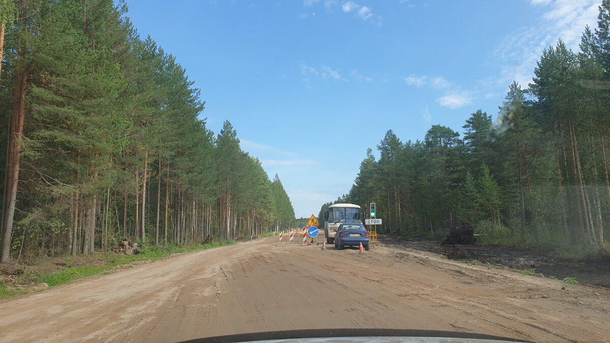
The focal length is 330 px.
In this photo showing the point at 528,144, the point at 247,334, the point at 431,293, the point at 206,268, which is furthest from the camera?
the point at 528,144

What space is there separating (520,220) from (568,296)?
30.9 m

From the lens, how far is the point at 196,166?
33.2 metres

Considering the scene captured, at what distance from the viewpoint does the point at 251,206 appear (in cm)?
6912

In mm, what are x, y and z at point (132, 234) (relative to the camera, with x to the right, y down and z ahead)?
(-22744, 8332, 43500)

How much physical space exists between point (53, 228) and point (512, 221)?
38747 millimetres

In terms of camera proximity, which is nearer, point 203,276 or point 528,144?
point 203,276

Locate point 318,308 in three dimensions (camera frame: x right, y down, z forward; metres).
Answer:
(0.27, 2.67, 6.41)

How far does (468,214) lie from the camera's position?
39.3 meters

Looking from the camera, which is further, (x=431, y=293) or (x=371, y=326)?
(x=431, y=293)

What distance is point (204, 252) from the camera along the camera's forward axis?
24.2 m

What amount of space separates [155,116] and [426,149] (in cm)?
4086

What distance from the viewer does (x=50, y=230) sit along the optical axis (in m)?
19.0

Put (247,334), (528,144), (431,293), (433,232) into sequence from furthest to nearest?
(433,232), (528,144), (431,293), (247,334)

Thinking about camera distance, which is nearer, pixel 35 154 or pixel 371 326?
pixel 371 326

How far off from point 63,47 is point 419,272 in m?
17.9

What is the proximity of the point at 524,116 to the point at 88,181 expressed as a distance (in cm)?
3339

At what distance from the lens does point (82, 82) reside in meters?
15.4

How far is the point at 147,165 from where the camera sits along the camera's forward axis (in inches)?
1067

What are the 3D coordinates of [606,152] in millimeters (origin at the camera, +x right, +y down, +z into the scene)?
(19534, -1220, 21344)

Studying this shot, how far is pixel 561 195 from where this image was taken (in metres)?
25.1

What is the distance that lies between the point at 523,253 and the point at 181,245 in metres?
30.2

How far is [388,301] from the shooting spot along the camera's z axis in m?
6.93
